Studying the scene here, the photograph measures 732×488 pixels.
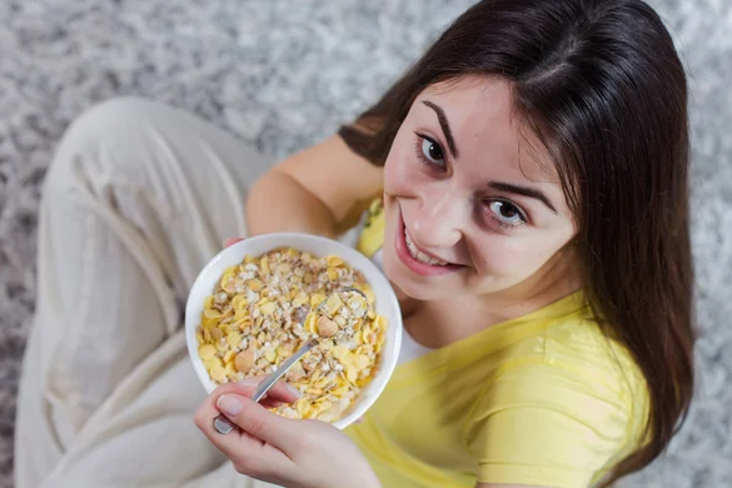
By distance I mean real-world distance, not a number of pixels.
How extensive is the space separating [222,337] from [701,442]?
30.8 inches

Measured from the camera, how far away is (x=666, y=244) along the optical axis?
677 millimetres

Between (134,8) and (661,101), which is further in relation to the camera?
(134,8)

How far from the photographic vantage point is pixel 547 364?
2.18ft

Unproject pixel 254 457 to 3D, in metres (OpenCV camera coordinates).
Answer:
(-0.08, 0.16, 0.58)

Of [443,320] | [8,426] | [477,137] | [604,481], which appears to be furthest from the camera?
[8,426]

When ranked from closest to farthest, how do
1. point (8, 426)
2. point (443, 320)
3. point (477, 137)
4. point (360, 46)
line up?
point (477, 137) < point (443, 320) < point (8, 426) < point (360, 46)

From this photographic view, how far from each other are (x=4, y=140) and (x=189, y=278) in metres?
0.50

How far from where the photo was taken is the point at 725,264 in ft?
3.94

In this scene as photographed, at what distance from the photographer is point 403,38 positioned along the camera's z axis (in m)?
1.35

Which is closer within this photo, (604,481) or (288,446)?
(288,446)

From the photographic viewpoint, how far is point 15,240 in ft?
3.96

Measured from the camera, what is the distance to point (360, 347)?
65cm

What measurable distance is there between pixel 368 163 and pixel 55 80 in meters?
0.74

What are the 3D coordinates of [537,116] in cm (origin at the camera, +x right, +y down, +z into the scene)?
(12, -9, 53)

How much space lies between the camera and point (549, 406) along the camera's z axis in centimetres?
64

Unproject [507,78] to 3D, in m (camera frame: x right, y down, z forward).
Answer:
(0.10, -0.12, 0.55)

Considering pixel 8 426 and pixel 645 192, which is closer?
pixel 645 192

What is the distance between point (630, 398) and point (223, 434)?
0.37 meters

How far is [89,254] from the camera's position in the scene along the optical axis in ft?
3.08

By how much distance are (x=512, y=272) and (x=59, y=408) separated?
0.63 meters

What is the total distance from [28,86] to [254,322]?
0.89 m

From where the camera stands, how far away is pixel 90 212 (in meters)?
0.94
